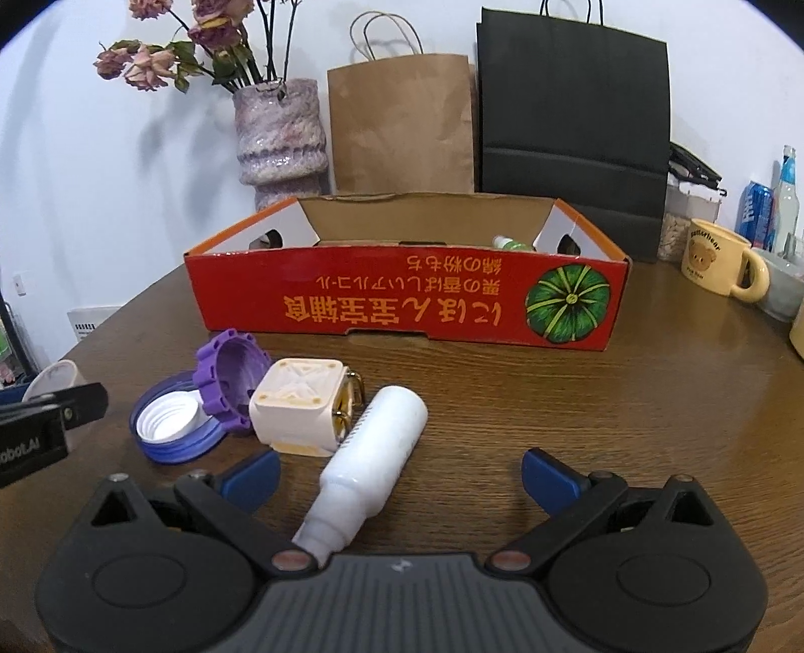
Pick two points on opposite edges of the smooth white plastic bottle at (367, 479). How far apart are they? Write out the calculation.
Physical span ≈ 2.8 cm
Edges: (331, 457), (390, 494)
Span in pixels = √((390 − 331)² + (494 − 457)²) = 70 px
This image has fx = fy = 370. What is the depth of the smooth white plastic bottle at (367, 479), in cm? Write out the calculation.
Depth = focal length × physical span / span in pixels = 370 × 2.8 / 70 = 14.8 cm
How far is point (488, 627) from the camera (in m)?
0.041
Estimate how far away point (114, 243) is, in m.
0.673
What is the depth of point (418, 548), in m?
0.138
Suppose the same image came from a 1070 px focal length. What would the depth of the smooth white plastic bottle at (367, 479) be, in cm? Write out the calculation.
Depth = focal length × physical span / span in pixels = 1070 × 2.8 / 70 = 42.8 cm
